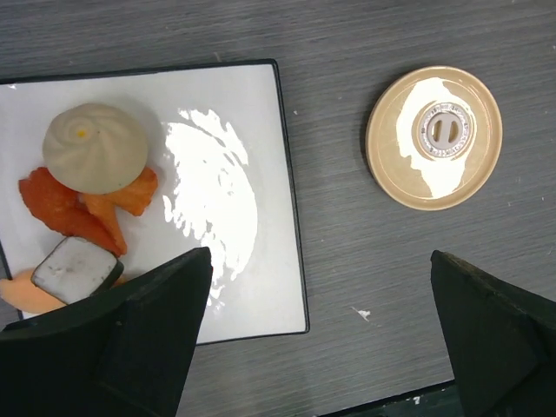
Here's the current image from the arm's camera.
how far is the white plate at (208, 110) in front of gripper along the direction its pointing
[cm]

14.4 centimeters.

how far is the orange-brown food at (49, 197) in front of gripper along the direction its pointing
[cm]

8.8 centimeters.

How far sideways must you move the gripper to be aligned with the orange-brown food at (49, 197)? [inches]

Left: 7.4 inches.

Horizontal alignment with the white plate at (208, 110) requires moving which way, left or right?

Left.

